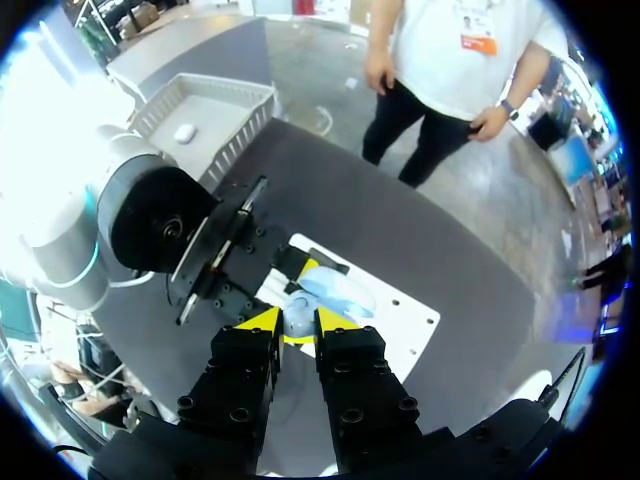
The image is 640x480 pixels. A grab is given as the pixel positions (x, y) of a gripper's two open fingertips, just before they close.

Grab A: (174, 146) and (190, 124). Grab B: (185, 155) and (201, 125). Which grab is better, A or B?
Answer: A

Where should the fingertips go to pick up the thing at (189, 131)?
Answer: [[174, 145], [199, 125]]

